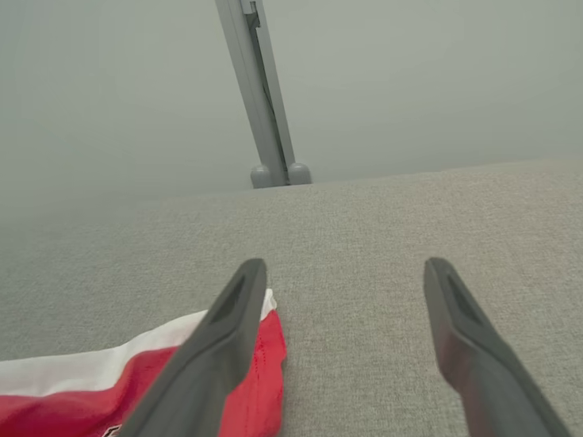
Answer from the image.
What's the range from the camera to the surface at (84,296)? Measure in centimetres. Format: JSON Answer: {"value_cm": 30.5}
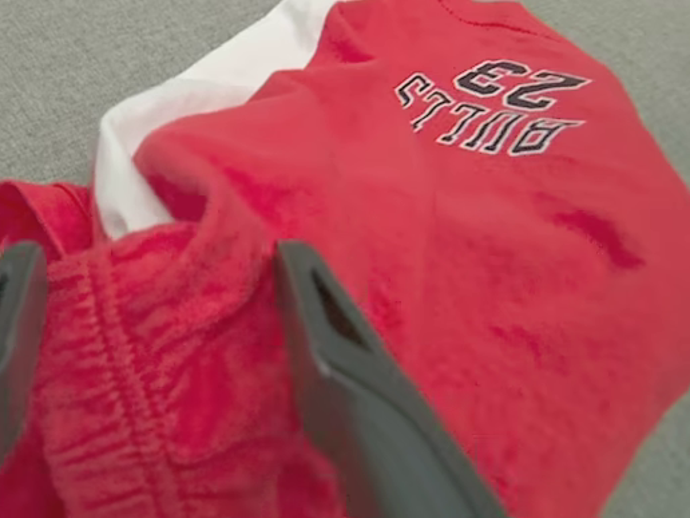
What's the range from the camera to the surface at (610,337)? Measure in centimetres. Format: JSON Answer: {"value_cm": 16.3}
